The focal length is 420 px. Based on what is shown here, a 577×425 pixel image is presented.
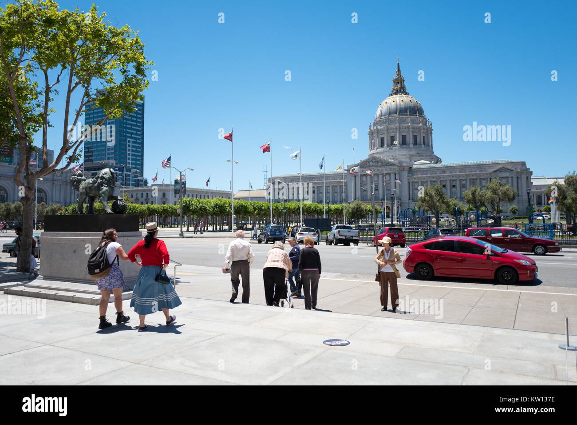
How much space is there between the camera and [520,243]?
23.7 m

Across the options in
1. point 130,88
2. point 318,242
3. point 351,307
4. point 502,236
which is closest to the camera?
point 351,307

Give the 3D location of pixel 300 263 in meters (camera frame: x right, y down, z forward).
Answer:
(0.29, 1.20, 9.88)

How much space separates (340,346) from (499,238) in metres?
20.0

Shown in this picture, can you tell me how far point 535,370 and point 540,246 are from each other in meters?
21.5

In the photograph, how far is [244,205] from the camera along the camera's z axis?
7594 centimetres

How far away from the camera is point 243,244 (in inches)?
398

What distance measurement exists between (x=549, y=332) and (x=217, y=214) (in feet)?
228

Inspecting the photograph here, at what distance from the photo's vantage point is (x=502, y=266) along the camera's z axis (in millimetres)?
13742

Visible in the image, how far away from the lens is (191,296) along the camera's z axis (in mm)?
11383

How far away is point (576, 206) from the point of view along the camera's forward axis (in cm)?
4044

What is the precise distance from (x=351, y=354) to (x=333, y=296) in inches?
223

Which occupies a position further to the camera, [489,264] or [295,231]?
[295,231]

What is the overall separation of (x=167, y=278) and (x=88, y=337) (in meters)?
1.55

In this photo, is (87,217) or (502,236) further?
(502,236)

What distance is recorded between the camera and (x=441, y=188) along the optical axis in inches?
2579

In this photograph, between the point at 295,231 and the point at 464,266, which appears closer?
the point at 464,266

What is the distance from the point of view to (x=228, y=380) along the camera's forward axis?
4883 millimetres

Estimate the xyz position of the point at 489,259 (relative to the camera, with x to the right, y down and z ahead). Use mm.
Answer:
(6661, 1550, 13891)

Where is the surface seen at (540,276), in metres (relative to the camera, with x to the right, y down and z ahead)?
(9.09, 2.31, 15.15)

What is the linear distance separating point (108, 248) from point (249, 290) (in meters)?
3.81

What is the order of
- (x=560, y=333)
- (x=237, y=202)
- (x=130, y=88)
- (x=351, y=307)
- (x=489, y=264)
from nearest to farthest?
(x=560, y=333) → (x=351, y=307) → (x=489, y=264) → (x=130, y=88) → (x=237, y=202)

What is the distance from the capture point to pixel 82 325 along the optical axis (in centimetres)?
772
